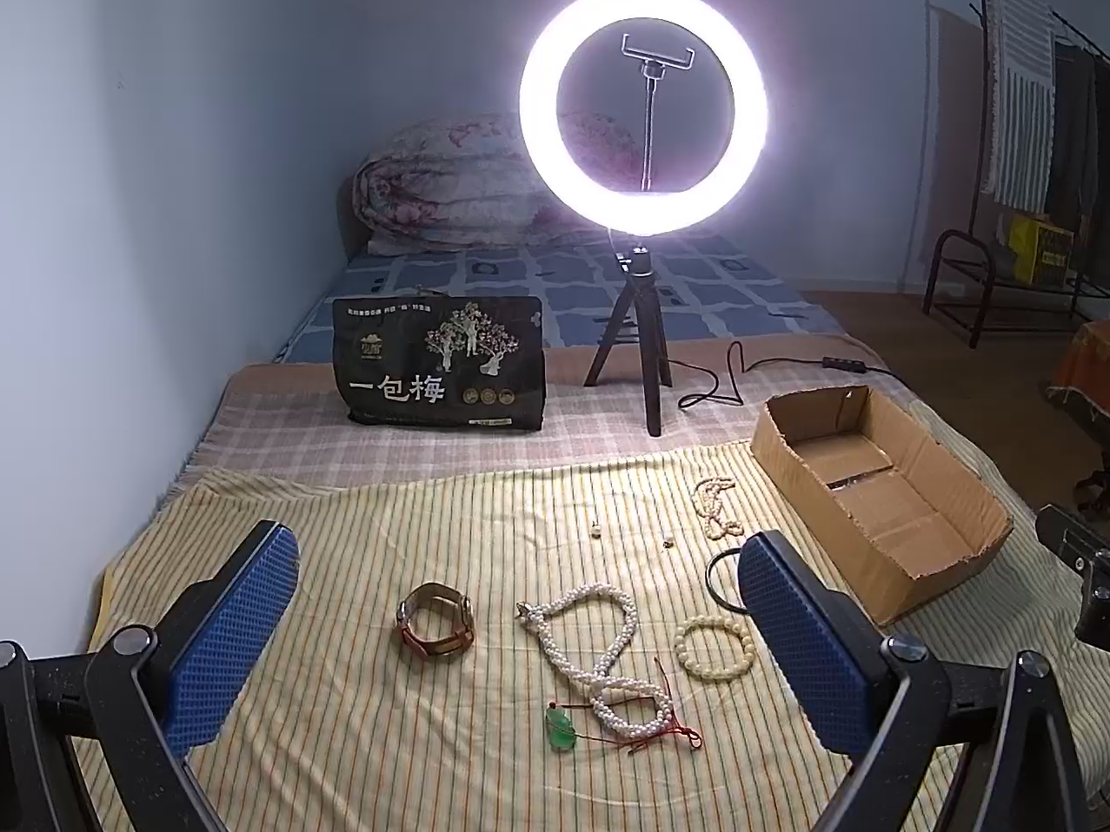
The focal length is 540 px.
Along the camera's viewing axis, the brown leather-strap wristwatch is 0.37 m out.
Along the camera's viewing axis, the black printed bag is 0.58 m out.
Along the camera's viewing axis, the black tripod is 0.58 m out.
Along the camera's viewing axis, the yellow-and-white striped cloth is 0.24 m out.
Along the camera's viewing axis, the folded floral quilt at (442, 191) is 1.22 m out.
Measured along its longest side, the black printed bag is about 0.24 m.
